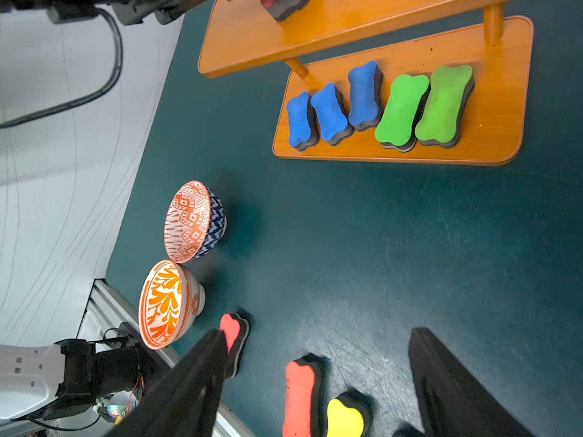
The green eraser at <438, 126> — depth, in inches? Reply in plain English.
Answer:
It's roughly 9.7 in from the lens.
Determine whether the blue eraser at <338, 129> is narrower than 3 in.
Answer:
yes
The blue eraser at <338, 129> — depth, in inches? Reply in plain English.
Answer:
Looks like 12.3 in.
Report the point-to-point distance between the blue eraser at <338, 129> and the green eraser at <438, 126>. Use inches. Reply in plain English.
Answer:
Estimated: 4.3 in.
